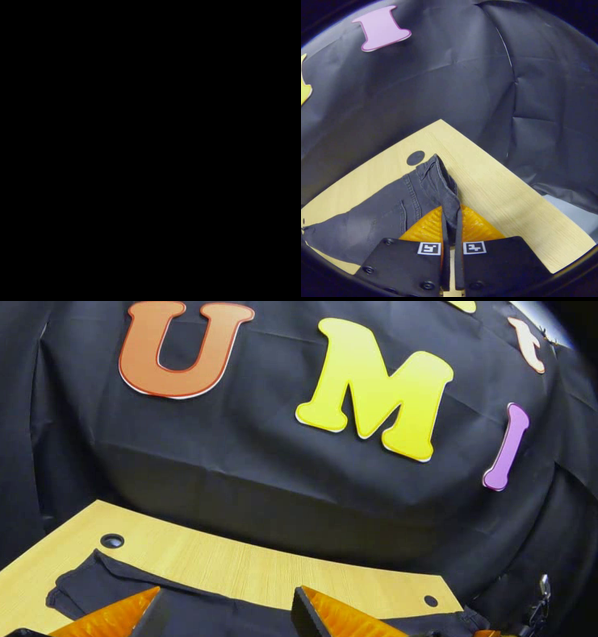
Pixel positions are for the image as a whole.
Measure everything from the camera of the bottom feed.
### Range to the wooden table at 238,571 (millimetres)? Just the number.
495

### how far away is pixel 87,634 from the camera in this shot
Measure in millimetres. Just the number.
56

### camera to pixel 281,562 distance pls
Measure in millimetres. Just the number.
585

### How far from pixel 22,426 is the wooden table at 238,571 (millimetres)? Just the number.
748

